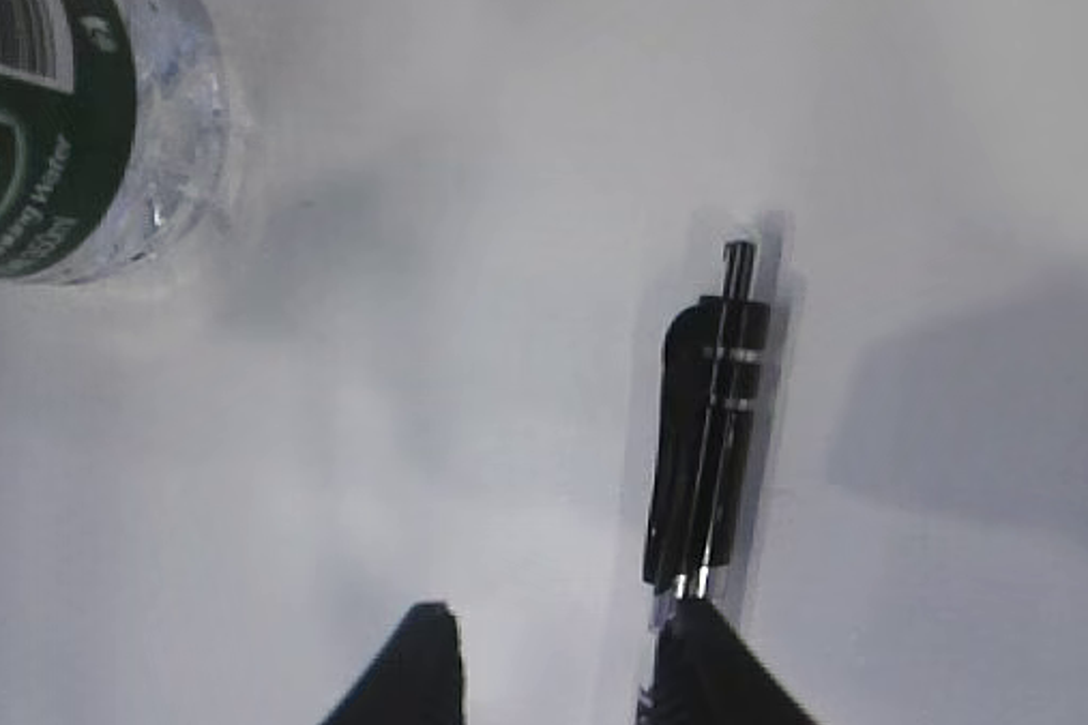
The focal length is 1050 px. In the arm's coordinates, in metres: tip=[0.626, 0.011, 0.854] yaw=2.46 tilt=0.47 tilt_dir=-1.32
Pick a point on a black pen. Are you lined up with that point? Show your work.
Black pen: at (715, 337)
Spot straight below the gripper: (665, 520)
Gap right in the picture ~ 0.007 m
Gap up in the picture ~ 0.030 m
Picture right, in the arm's axes = (cos(yaw), sin(yaw)) = (cos(2.46), sin(2.46)) = (-0.777, 0.630)
Picture up, in the arm's axes = (-sin(yaw), cos(yaw)) = (-0.630, -0.777)
Move = gap right * picture right + gap up * picture up = 0.007 * (-0.777, 0.630) + 0.030 * (-0.630, -0.777) = (-0.024, -0.019) m
New position = tip + move = (0.626, 0.011) + (-0.024, -0.019) = (0.602, -0.008) m
Distance to move = sqrt((-0.024)**2 + (-0.019)**2) = 0.031 m
Lined up (within 0.02 m)? 0.031 >= 0.02, so no
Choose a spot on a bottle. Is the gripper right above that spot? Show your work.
Bottle: at (52, 116)
Spot straight below the gripper: (665, 520)
Gap right in the picture ~ -0.089 m
Gap up in the picture ~ 0.063 m
Picture right, in the arm's axes = (cos(yaw), sin(yaw)) = (cos(2.46), sin(2.46)) = (-0.777, 0.630)
Picture up, in the arm's axes = (-sin(yaw), cos(yaw)) = (-0.630, -0.777)
Move = gap right * picture right + gap up * picture up = -0.089 * (-0.777, 0.630) + 0.063 * (-0.630, -0.777) = (0.029, -0.105) m
New position = tip + move = (0.626, 0.011) + (0.029, -0.105) = (0.655, -0.094) m
Distance to move = sqrt(0.029**2 + (-0.105)**2) = 0.109 m
Lined up (within 0.02 m)? 0.109 >= 0.02, so no
